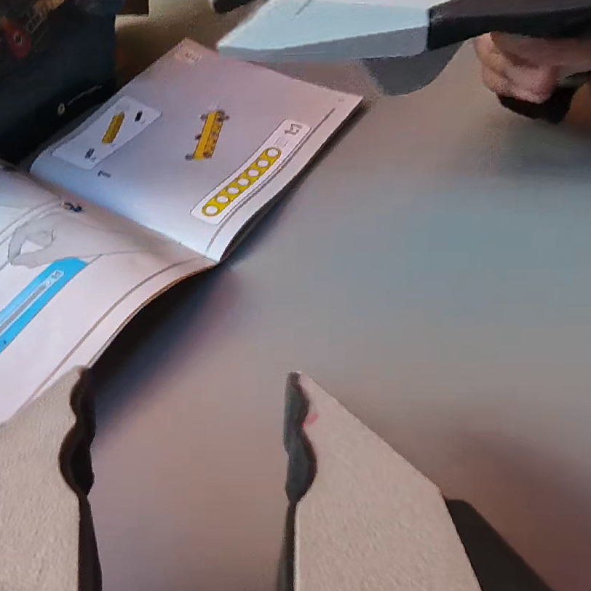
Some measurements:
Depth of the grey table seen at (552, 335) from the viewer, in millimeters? 229 millimeters
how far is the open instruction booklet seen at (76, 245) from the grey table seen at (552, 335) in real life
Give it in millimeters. 172 millimeters
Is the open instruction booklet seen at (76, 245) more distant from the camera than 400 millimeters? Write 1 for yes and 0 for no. 0
